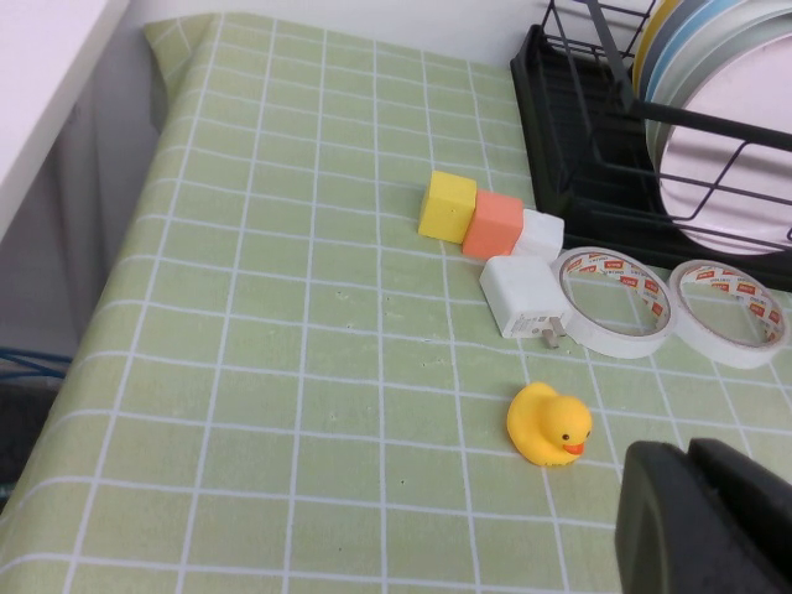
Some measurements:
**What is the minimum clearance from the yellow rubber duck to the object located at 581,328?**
approximately 7 centimetres

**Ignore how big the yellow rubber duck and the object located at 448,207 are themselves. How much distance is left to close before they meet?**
approximately 14 centimetres

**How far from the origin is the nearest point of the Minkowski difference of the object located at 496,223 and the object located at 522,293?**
approximately 2 centimetres

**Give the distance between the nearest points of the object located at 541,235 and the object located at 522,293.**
approximately 2 centimetres

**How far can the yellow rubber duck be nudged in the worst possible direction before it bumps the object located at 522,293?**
approximately 5 centimetres

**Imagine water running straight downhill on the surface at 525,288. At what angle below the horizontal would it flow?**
approximately 2°

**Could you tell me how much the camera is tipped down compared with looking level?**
approximately 44°

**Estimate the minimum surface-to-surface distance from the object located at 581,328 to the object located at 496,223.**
approximately 3 centimetres

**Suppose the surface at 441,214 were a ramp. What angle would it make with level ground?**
approximately 86°

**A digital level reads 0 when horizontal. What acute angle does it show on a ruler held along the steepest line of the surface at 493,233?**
approximately 87°

